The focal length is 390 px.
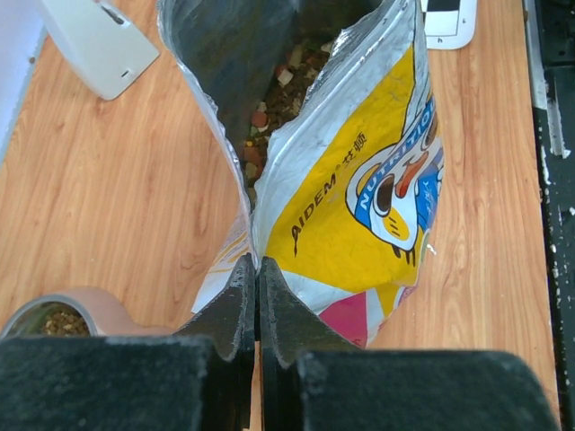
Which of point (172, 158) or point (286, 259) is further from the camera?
point (172, 158)

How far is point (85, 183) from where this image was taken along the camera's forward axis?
51.4 centimetres

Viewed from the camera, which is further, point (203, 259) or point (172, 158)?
point (172, 158)

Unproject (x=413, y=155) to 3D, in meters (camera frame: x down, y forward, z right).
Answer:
(-0.034, 0.225, 0.071)

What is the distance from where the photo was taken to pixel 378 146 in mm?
188

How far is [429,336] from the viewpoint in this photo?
0.38 m

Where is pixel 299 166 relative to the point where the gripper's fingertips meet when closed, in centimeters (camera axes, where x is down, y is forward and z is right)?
(-3.8, 0.1, 1.6)

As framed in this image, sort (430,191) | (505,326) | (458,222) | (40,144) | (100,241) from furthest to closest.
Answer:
(40,144) → (100,241) → (458,222) → (505,326) → (430,191)

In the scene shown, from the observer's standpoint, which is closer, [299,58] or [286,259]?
[286,259]

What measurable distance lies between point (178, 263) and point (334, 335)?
398mm

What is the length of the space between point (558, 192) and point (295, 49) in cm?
34.0

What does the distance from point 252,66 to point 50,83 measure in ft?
1.84

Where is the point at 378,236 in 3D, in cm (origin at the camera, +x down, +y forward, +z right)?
(1.1, 21.2, 4.9)

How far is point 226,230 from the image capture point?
1.490 feet

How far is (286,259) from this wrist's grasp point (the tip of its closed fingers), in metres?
0.01

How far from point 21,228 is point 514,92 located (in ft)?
2.10

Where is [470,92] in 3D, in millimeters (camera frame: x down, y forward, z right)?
(-140, 453, 207)

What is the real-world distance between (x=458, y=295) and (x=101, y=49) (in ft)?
1.71

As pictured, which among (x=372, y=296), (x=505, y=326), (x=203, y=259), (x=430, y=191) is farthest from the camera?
(x=203, y=259)

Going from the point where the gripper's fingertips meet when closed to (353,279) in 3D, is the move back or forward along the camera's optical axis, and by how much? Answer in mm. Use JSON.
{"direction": "forward", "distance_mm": 44}

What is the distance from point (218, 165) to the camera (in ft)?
1.59

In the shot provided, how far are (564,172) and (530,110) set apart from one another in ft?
0.25

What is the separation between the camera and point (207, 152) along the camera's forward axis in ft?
1.62

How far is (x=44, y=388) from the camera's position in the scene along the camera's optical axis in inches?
1.17

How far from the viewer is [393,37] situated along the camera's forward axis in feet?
0.51

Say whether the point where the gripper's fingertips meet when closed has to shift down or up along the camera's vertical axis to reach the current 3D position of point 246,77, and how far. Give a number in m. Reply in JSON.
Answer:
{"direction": "up", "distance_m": 0.084}

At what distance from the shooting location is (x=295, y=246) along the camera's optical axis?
0.16 m
